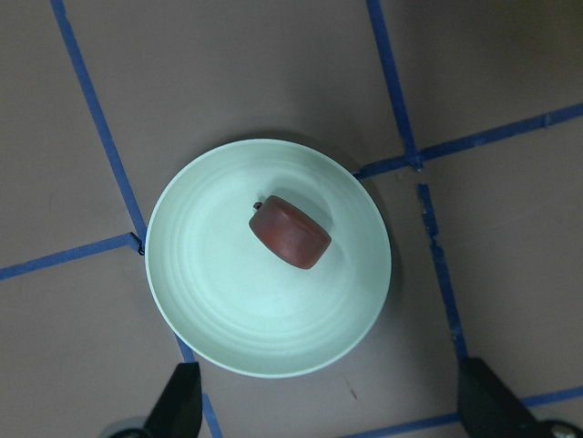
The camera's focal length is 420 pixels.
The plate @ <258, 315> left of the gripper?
Yep
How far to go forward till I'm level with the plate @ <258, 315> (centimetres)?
21.1
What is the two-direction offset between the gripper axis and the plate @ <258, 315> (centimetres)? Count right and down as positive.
-4.6, 5.1
